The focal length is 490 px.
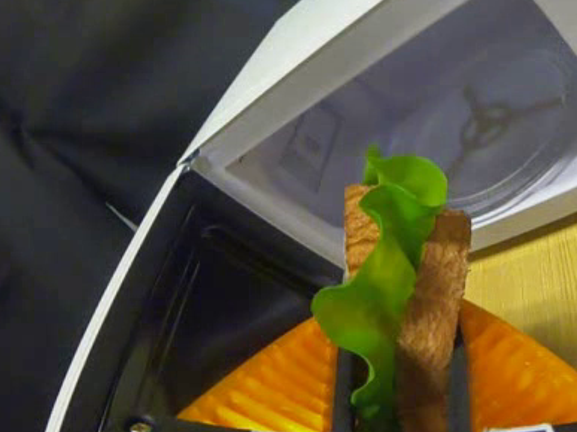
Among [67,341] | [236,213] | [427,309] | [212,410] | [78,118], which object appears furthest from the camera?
[67,341]

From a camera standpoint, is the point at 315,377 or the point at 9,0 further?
the point at 9,0

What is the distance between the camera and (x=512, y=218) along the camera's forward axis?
0.314 m

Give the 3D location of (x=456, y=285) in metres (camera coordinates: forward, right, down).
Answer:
(0.128, 0.046, 0.024)

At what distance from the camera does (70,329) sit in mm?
1085

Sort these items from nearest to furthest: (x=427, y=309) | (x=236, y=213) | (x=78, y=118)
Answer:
(x=427, y=309) → (x=236, y=213) → (x=78, y=118)

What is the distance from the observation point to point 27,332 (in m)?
1.028

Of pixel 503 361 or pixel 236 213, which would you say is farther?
pixel 236 213

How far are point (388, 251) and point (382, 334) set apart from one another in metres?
0.026

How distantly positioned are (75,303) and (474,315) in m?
1.190

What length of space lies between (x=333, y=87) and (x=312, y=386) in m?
0.189

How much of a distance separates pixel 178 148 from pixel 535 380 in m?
0.803

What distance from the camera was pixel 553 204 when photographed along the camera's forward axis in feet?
0.965

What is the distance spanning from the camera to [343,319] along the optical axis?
4.76 inches

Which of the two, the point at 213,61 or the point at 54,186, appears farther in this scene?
the point at 54,186

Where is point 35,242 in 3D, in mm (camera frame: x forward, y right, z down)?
(1095, -641, 111)

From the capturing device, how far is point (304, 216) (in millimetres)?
364

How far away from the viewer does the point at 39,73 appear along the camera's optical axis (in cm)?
82.3

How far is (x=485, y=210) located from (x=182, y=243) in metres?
0.211

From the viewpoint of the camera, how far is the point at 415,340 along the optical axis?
0.388 ft

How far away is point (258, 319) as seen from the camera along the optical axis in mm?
317

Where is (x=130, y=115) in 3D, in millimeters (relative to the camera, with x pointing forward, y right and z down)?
(812, -289, -187)

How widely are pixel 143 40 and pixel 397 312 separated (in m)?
0.699
